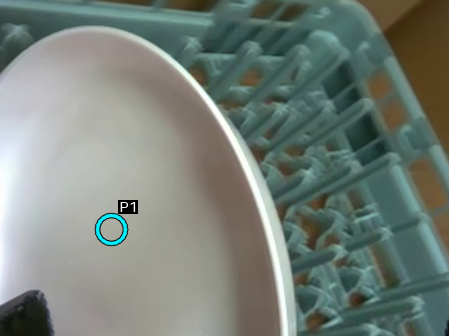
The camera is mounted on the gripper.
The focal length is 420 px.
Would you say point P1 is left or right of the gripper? Left
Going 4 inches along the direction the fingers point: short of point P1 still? No
